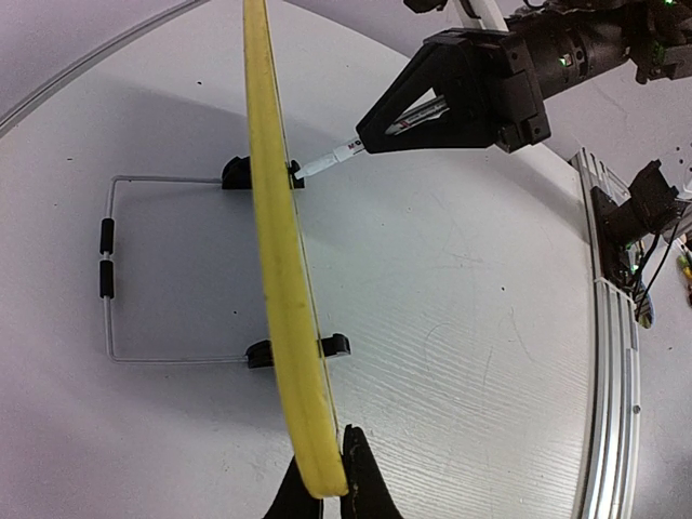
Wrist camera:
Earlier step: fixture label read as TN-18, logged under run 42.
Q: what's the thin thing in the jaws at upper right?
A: a white marker pen
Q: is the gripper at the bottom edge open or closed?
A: It looks closed on the long yellow bar.
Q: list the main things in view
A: yellow bar, wire frame with black feet, marker, black robot grippers, white table
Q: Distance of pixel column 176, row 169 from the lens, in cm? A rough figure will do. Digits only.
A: 31
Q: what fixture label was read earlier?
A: The fixture label was TN-18.
